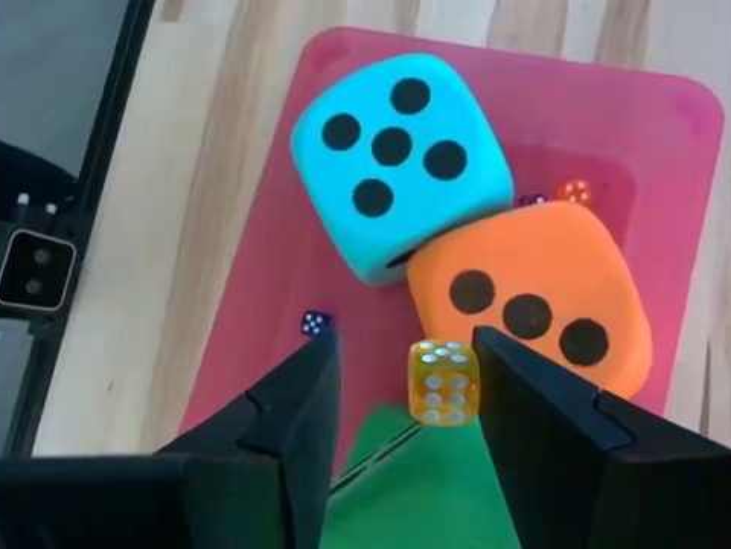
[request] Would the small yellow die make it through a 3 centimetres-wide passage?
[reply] yes
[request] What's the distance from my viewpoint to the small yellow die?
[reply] ~9.7 centimetres
